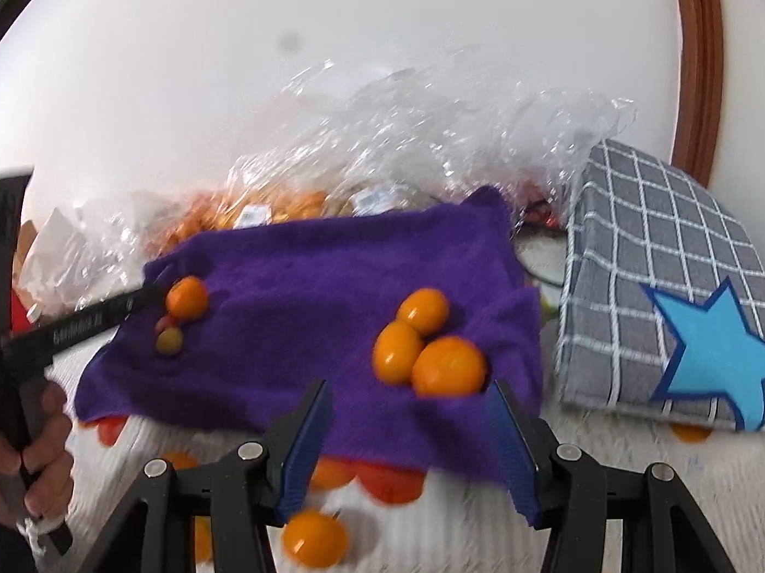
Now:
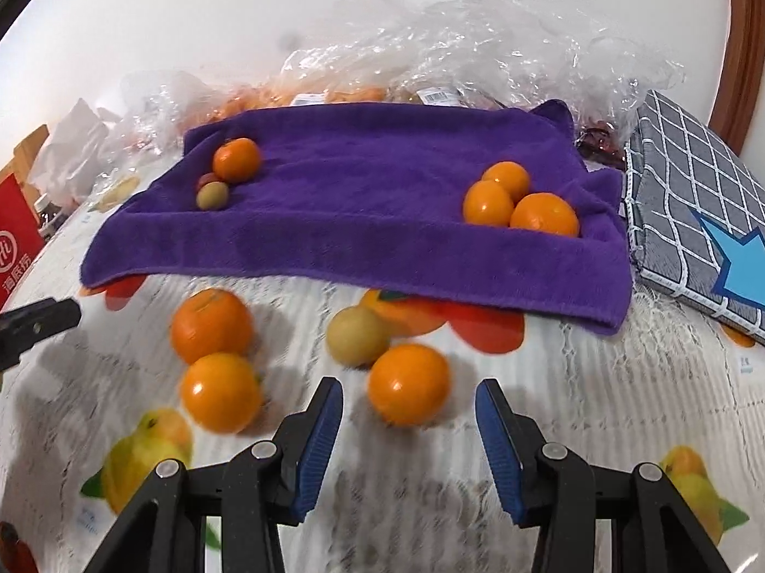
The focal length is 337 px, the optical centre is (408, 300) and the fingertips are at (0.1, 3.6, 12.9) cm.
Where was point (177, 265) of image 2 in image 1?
[148, 414]
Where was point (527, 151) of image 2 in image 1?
[453, 260]
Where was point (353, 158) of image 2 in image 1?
[289, 289]
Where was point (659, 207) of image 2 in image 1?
[602, 298]
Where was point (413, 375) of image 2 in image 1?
[309, 541]
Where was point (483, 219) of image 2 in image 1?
[387, 373]
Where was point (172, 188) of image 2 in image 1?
[135, 334]
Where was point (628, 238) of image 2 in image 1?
[553, 359]
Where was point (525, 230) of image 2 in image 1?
[421, 391]
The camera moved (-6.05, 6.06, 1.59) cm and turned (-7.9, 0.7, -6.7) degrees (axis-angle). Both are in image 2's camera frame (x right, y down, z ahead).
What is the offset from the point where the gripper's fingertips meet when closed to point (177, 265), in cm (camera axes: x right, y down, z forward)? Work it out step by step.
Match in image 1: (148, 414)
Lens distortion: too large to triangulate
Depth by eye ≈ 18.1 cm
Right of the camera ≈ -15.1 cm
Down from the camera ≈ -2.3 cm
Offset = (right, down, depth) - fingertips = (-15.1, -2.3, 18.1) - (0.1, 3.6, 12.9) = (-15.2, -5.9, 5.2) cm
Between the fingers? no
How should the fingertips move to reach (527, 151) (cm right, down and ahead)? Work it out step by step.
Match in image 1: (453, 260)
Lens distortion: too large to triangulate
Depth by eye ≈ 26.7 cm
Right of the camera ≈ 10.6 cm
Down from the camera ≈ -13.3 cm
Offset = (right, down, depth) - fingertips = (10.6, -13.3, 26.7) - (0.1, 3.6, 12.9) = (10.5, -16.9, 13.8) cm
Between the fingers? no
